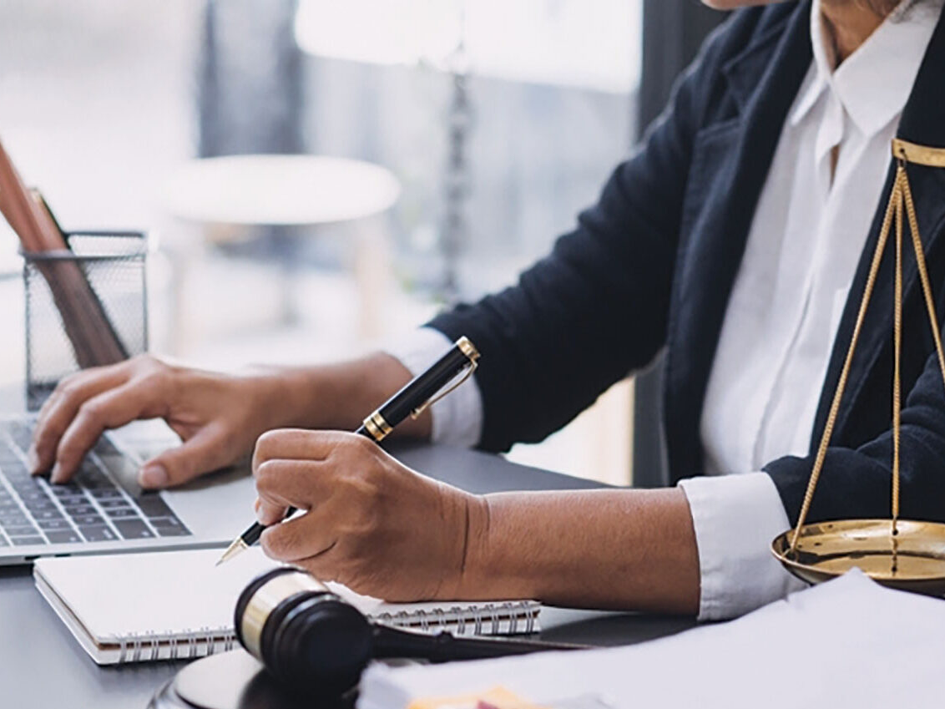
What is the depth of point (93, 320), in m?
1.748
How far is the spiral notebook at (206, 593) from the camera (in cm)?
126.8
